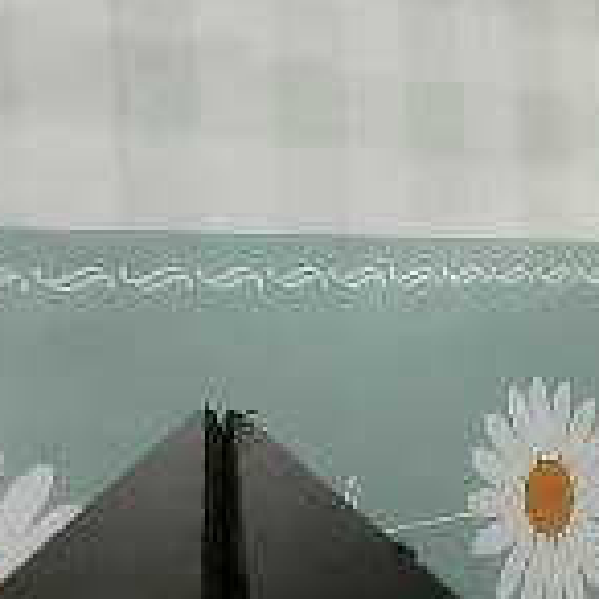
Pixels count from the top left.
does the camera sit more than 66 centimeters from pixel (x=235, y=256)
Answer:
no
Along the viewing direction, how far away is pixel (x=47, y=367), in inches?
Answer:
It's about 13.7 inches away.
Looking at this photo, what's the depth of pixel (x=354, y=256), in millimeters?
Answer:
The depth is 439 millimeters.
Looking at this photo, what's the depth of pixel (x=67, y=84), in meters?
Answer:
Close to 0.360 meters.
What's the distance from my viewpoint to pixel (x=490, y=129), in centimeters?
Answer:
Roughly 49.8 centimeters from the viewpoint.
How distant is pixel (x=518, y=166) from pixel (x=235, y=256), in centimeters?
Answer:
Around 18.2 centimeters, point to point.
